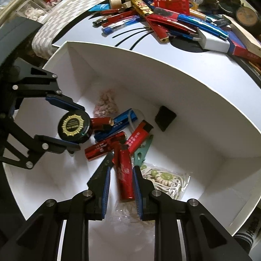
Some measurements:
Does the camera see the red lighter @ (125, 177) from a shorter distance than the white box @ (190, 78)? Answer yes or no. No.
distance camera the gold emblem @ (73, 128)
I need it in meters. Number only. 0.144
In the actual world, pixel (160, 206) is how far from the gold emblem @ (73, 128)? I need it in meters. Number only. 0.131
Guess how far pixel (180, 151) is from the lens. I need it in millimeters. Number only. 173
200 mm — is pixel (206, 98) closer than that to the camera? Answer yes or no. Yes.
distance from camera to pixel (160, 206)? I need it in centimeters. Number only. 6.3
